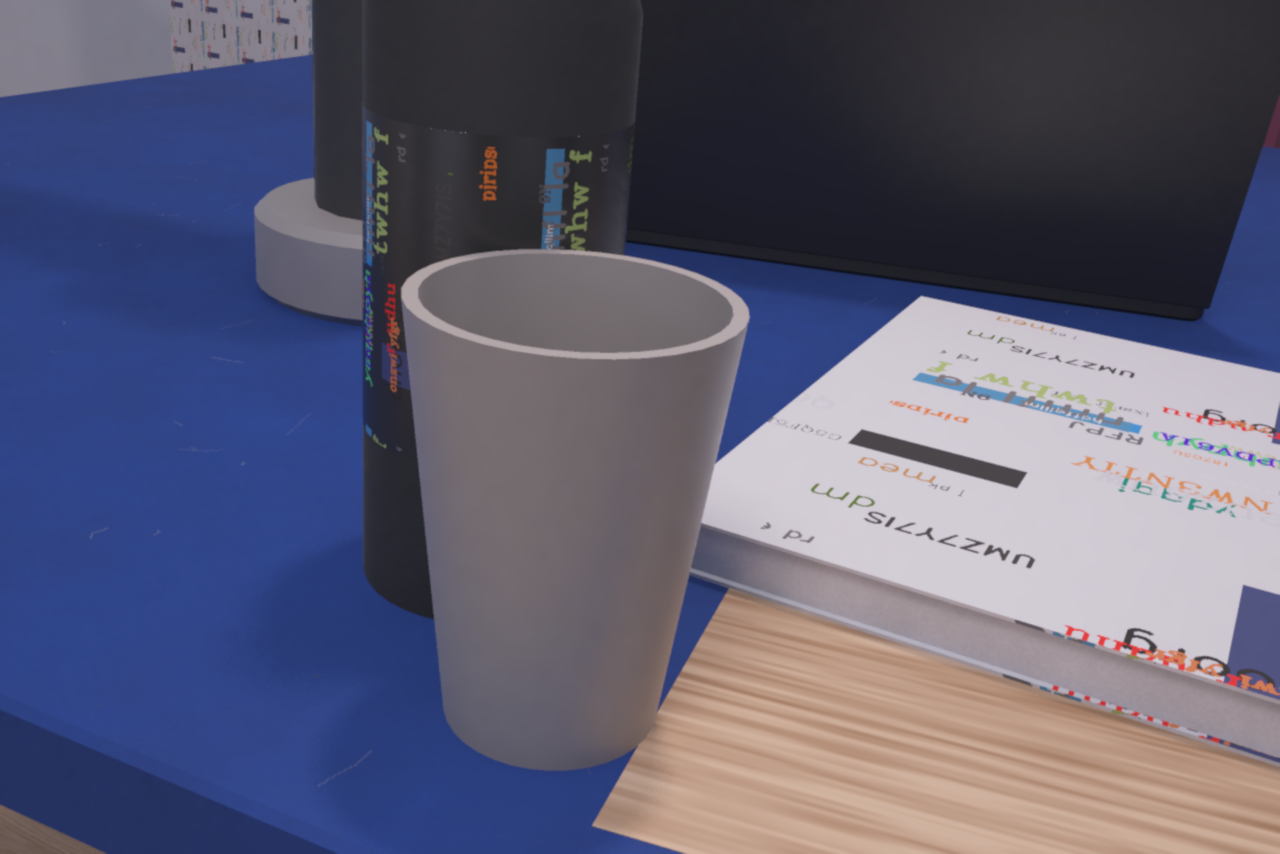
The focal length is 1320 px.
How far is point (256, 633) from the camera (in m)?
0.301
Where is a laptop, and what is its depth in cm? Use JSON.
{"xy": [959, 140], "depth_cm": 56.5}
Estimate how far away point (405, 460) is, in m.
0.300
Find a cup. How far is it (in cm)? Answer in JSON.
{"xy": [563, 486], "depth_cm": 23.2}
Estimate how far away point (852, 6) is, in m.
0.544
